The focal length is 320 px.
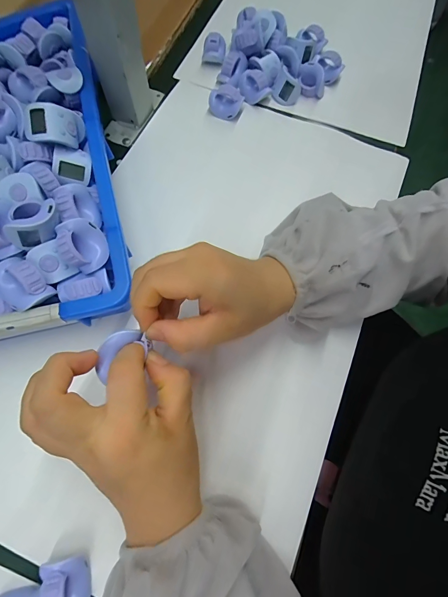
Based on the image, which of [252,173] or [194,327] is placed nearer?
[194,327]

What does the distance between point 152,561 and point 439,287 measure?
307 millimetres

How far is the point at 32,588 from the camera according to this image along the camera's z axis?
22.9 cm

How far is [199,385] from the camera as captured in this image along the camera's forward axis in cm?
28.3

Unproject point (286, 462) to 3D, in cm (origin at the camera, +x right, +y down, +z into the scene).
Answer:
(5.4, 14.2, 27.7)

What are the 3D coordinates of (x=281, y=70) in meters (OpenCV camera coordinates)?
(0.072, -0.286, 0.400)

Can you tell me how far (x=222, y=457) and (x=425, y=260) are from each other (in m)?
0.236

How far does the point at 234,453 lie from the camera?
27.2cm

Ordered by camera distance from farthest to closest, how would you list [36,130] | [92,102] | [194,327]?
[92,102] → [36,130] → [194,327]

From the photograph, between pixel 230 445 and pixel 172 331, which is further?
pixel 230 445

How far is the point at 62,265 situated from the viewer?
0.250 m

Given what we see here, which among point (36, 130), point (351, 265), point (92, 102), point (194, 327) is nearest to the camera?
point (194, 327)

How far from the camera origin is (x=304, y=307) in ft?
0.825

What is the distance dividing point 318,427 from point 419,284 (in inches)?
6.15

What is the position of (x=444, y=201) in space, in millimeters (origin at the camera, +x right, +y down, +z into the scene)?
(184, -81, 268)

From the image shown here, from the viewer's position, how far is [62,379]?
173mm

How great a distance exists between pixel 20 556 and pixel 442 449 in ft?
0.988

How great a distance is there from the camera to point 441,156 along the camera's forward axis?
4.295 feet

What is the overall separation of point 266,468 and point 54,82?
0.397 meters

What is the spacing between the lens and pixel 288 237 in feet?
0.864

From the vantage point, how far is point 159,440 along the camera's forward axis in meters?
0.185

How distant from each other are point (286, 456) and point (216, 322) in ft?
0.496

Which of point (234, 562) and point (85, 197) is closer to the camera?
point (234, 562)
